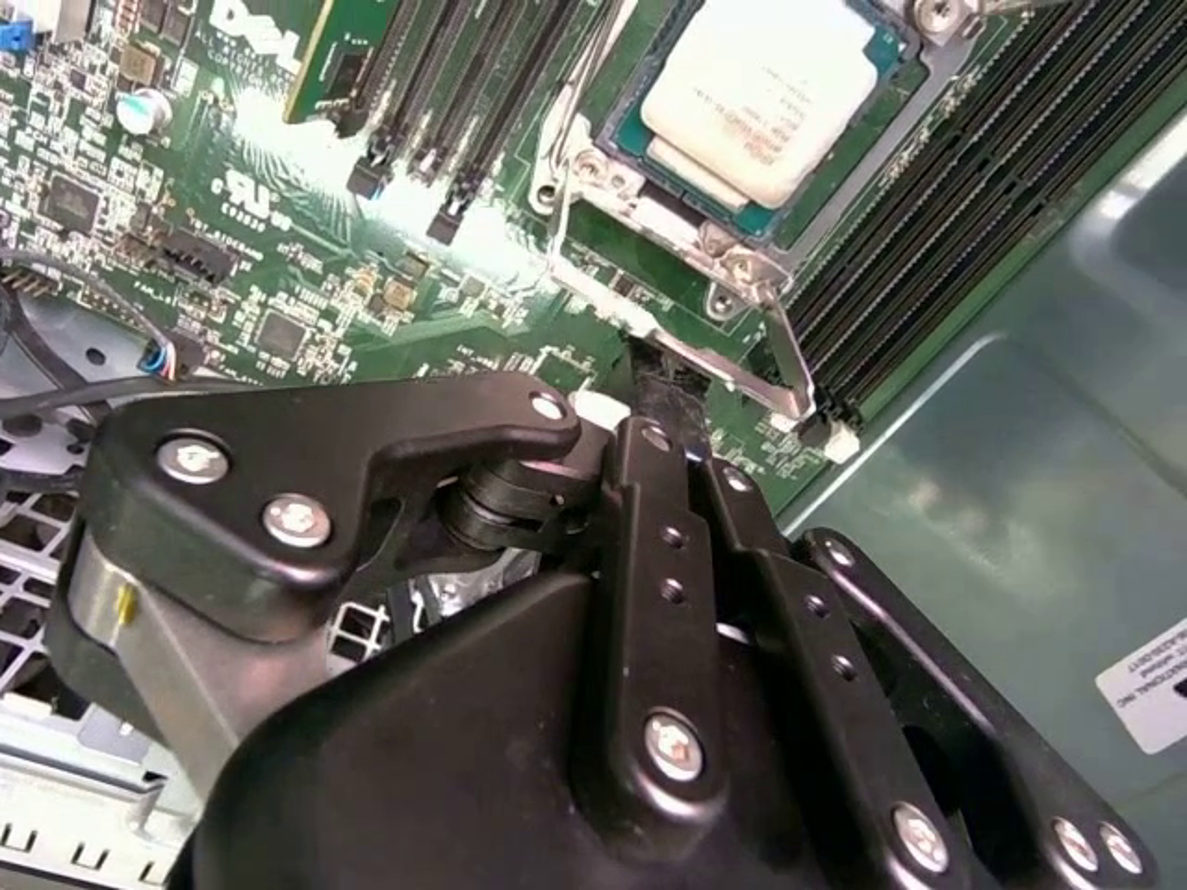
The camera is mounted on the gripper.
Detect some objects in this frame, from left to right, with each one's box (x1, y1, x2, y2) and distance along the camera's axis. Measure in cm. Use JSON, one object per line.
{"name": "black cable", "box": [0, 376, 254, 423], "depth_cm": 20.2}
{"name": "green motherboard", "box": [0, 0, 1072, 508], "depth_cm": 18.0}
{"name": "black cable", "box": [0, 467, 83, 502], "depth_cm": 22.0}
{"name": "black cable", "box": [0, 247, 176, 352], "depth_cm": 19.8}
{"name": "silver cylindrical capacitor", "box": [115, 87, 172, 137], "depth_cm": 16.7}
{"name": "green RAM module", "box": [284, 0, 419, 124], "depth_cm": 15.2}
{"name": "black memory slot", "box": [336, 0, 421, 137], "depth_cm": 16.6}
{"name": "black memory slot", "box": [412, 0, 523, 180], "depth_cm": 17.5}
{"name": "black memory slot", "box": [430, 0, 584, 243], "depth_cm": 17.9}
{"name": "black memory slot", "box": [805, 2, 1142, 376], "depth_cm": 18.8}
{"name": "black memory slot", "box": [825, 15, 1187, 399], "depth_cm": 18.3}

